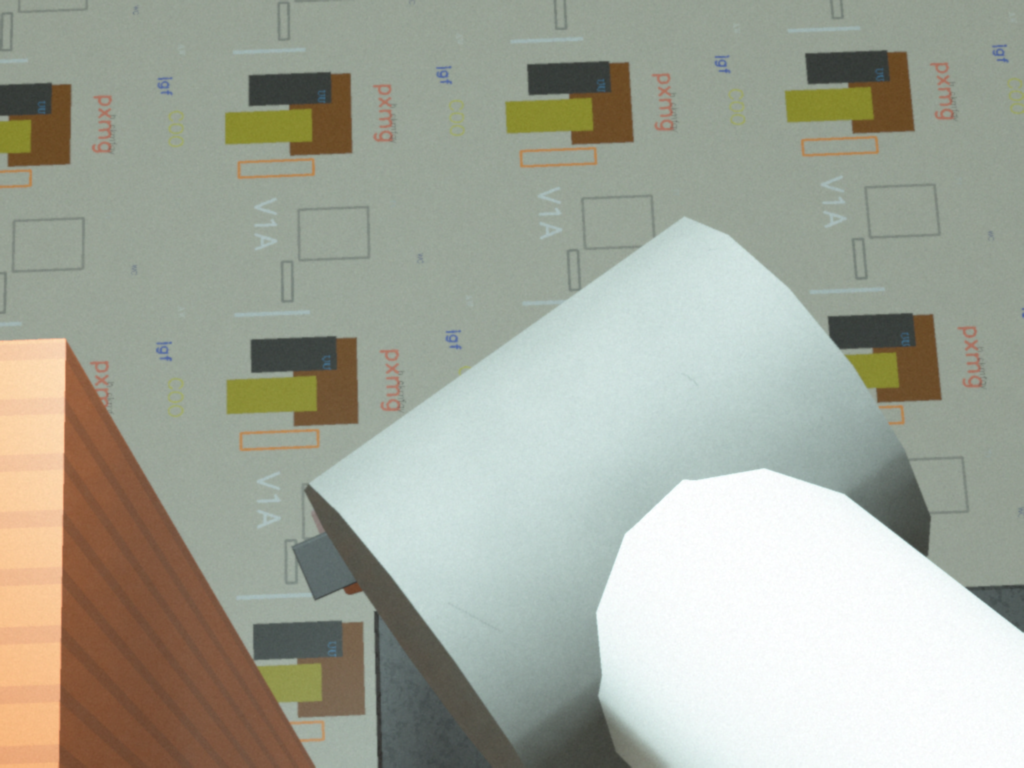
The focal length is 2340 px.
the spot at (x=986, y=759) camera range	39.8 centimeters
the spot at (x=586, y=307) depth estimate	48.6 centimeters
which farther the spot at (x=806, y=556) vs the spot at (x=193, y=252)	the spot at (x=193, y=252)
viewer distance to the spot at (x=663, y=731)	44.2 centimeters
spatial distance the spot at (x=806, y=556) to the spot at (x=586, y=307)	7.8 centimeters
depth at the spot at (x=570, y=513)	45.4 centimeters
